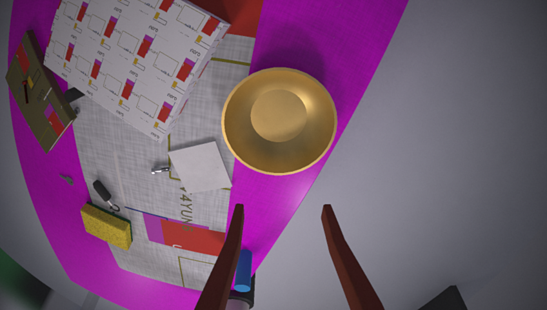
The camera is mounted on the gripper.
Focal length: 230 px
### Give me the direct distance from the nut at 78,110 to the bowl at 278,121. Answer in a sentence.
The estimated distance from the bowl at 278,121 to the nut at 78,110 is 29.3 cm.

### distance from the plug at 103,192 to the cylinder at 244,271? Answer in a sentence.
Measured point to point, the plug at 103,192 and the cylinder at 244,271 are 27.0 cm apart.

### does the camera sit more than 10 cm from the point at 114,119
Yes.

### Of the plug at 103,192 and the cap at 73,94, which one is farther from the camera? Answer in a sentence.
Between the cap at 73,94 and the plug at 103,192, the one lying at greater depth is the plug.

